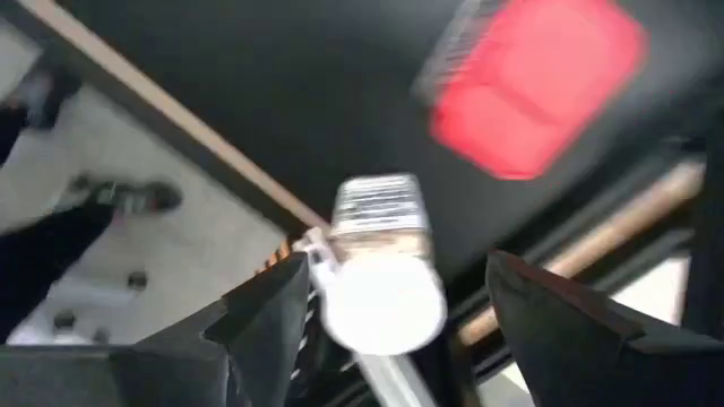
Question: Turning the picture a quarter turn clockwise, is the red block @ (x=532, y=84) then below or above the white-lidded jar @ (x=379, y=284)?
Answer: Below.

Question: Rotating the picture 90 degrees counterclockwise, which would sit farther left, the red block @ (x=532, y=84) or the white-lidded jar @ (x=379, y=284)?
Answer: The red block.

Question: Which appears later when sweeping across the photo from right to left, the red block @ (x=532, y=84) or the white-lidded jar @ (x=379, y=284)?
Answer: The white-lidded jar.

